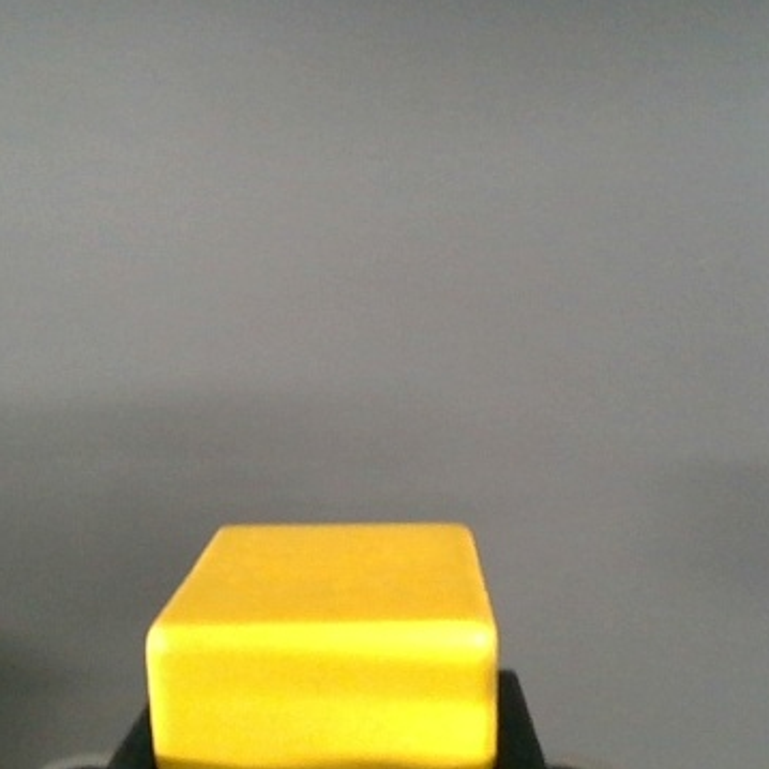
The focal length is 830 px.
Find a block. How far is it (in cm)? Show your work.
Location: (322, 654)
Edge pixels: (153, 724), (495, 724)
Apparent span = 495 − 153 = 342 px
True span ≈ 5.0 cm
Distance = focal length × true span ÷ apparent span = 830 × 5.0 ÷ 342 = 12.1 cm
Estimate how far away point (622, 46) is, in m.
0.340
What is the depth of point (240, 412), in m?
0.407
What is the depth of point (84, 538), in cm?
43.8
